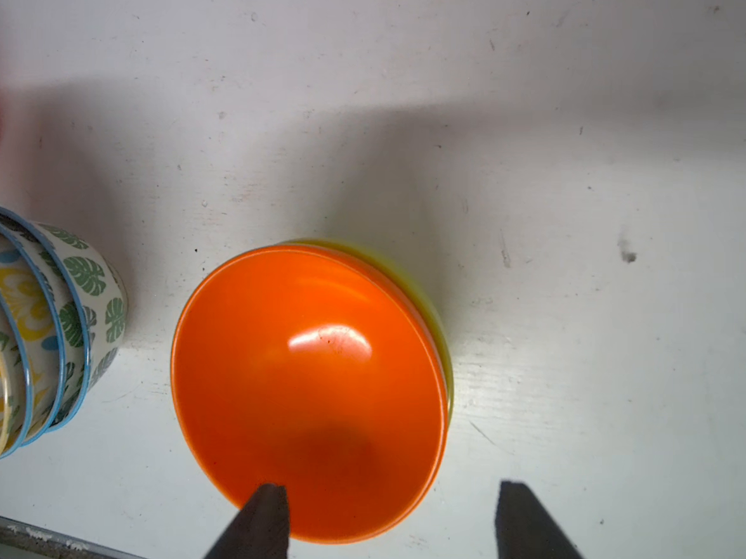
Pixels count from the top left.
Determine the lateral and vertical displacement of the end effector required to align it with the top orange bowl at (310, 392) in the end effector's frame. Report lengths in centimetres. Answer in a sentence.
Aligning the claw with the top orange bowl at (310, 392) in the gripper's own frame takes 4.0 centimetres to the left and 5.8 centimetres down.

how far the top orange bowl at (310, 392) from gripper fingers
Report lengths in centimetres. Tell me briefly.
About 12.0 centimetres from the top orange bowl at (310, 392).

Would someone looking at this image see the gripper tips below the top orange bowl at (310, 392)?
Yes.

